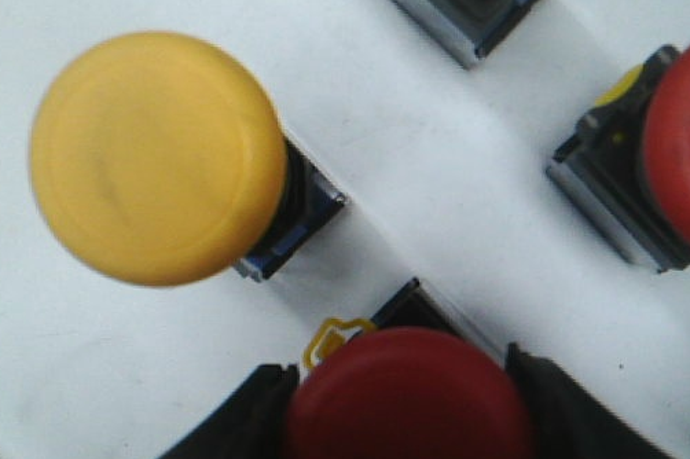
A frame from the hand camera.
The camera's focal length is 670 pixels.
Prompt: Does the partly cropped yellow button at 160,150 come in wider than 0.61 inches? (yes/no)
Response: Yes.

Prompt: To land on the partly cropped yellow button at 160,150, should the red button at 407,455 move up or down on screen?
Response: up

Prompt: Taking the partly cropped yellow button at 160,150 as reference, does the red button at 407,455 lie to the right or left of it in the picture?
Response: right

